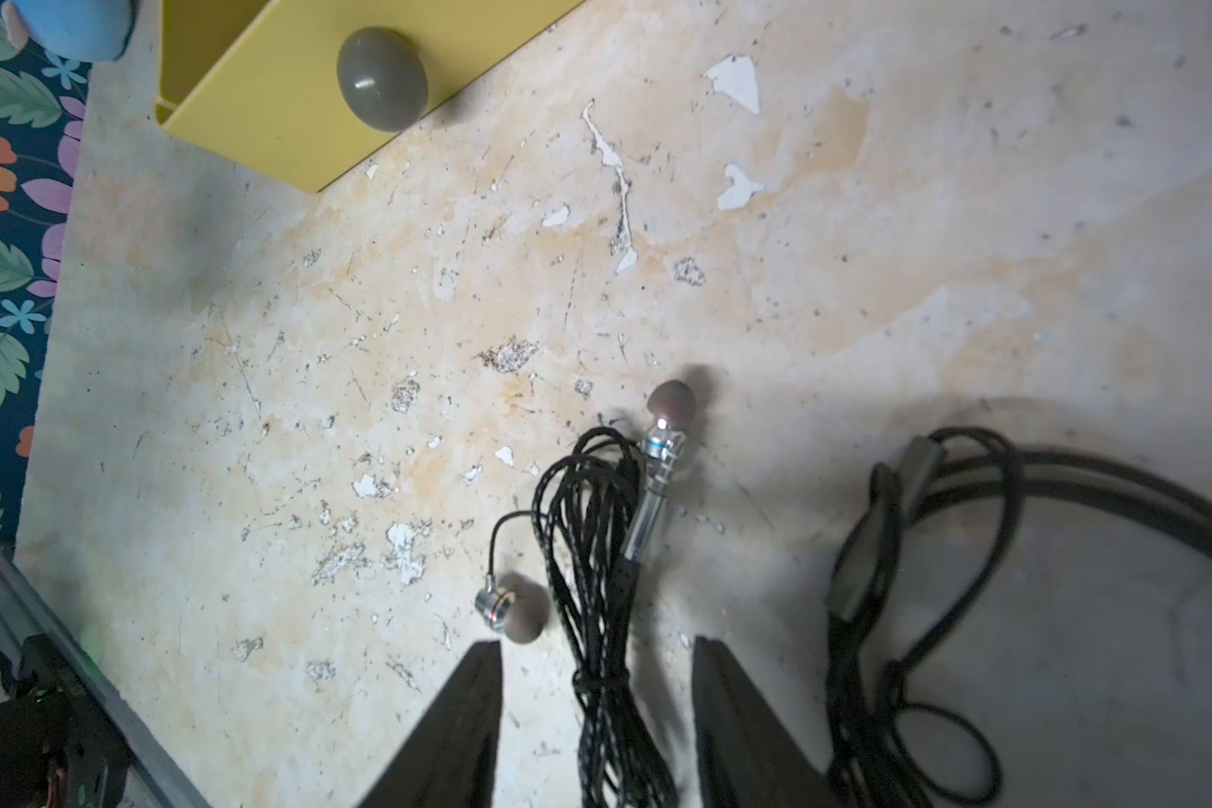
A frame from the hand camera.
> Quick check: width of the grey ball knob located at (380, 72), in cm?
2.7 centimetres
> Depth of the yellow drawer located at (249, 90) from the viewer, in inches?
6.8 inches
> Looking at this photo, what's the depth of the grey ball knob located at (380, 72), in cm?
15.1 centimetres
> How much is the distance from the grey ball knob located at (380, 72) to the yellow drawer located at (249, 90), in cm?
6.2 centimetres
